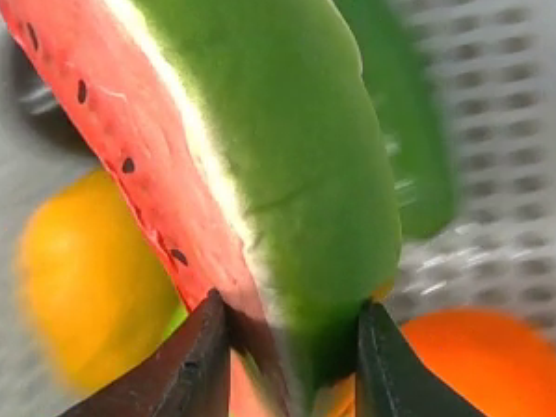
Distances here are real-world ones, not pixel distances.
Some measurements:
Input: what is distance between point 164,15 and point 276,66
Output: 0.019 m.
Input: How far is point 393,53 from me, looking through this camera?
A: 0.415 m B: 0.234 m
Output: B: 0.234 m
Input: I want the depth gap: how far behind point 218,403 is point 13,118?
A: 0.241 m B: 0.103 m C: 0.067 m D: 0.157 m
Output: D: 0.157 m
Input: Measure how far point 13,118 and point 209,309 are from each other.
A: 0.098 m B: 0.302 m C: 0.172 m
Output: C: 0.172 m
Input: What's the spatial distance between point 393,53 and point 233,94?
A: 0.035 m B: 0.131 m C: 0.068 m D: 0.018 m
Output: B: 0.131 m
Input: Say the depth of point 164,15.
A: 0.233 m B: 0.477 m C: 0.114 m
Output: C: 0.114 m
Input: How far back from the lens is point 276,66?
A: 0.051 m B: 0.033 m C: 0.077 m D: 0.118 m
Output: D: 0.118 m
